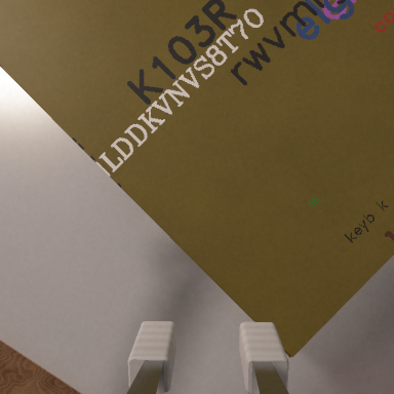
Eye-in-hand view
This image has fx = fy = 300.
Prompt: Which is nearer in depth, the surface at [272, 111] or the surface at [161, 314]?
Response: surface at [272, 111]

Prompt: Measure how far the book at [251, 130] and the surface at [145, 316] are from each other. Report lengths in cm.
Response: 10.9

Prompt: Can you estimate how far the surface at [97, 114] is from the surface at [12, 296] in cm?
Response: 10.7

Prompt: Determine whether the book at [251, 130] is located at a distance greater than 30 centimeters from the camera. Answer yes or no.
Response: No.

Prompt: Which sits closer to the camera, the surface at [134, 73] or the surface at [12, 296], in this frame?
Response: surface at [134, 73]

Prompt: Depth reading at the surface at [145, 316] in cm?
Response: 16.0

